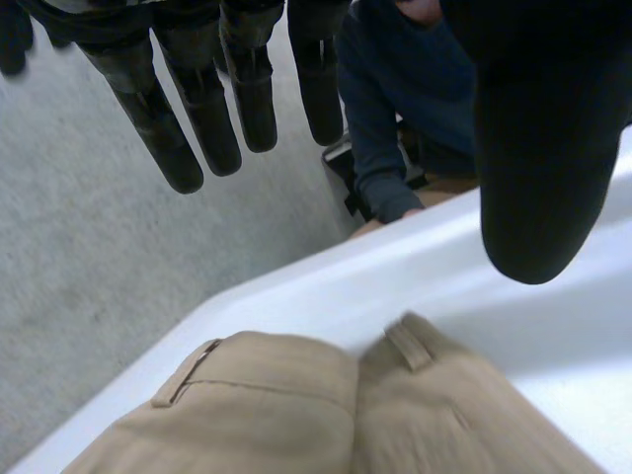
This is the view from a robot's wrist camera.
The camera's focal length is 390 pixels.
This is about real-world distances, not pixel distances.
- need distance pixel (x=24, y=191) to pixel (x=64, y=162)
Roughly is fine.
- 4 inches
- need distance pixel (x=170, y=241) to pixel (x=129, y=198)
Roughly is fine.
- 5 inches
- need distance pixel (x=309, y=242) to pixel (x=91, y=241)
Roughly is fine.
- 30 inches
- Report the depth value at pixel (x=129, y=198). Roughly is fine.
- 33 inches
